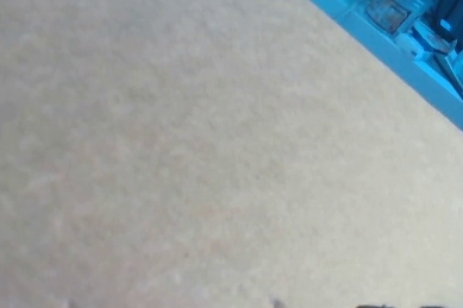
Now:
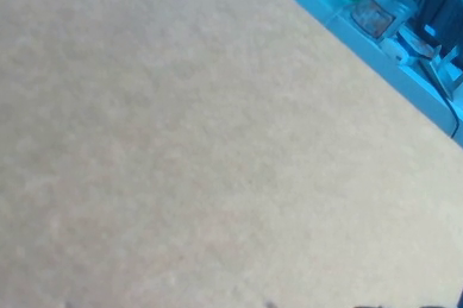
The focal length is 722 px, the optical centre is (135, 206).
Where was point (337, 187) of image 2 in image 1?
[346, 183]
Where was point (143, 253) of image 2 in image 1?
[148, 251]
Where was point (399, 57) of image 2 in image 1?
[414, 52]
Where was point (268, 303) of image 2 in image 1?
[275, 301]
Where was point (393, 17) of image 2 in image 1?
[408, 12]
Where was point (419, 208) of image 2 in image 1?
[431, 204]
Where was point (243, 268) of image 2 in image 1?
[250, 265]
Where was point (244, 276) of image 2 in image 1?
[251, 273]
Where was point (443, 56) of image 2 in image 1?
[459, 51]
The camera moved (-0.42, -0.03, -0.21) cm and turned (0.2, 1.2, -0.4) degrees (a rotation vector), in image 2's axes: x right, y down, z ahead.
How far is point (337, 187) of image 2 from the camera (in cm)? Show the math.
Match in image 1: (346, 183)
Lens distortion: small
Without the rotation = (346, 183) rotated by (-0.2, -1.2, 0.4) degrees = (330, 187)
Disparity in x = 330 - 337 = -7 px, too small to triangulate
Depth by eye ~ 37.2 cm
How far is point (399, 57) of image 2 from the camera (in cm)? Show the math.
Match in image 1: (414, 52)
Lens distortion: small
Without the rotation = (414, 52) rotated by (-0.2, -1.2, 0.4) degrees = (398, 58)
Disparity in x = 398 - 399 = -1 px, too small to triangulate
Depth by eye ~ 129.7 cm
